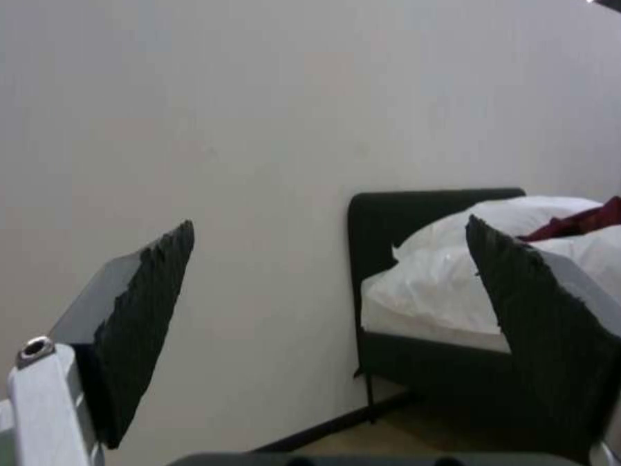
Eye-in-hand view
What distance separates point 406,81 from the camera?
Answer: 6.0 ft
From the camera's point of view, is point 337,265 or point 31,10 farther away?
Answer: point 337,265
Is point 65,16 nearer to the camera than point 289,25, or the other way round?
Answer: point 65,16
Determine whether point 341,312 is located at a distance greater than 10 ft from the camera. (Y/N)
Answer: N
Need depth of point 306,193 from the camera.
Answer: 5.0 ft
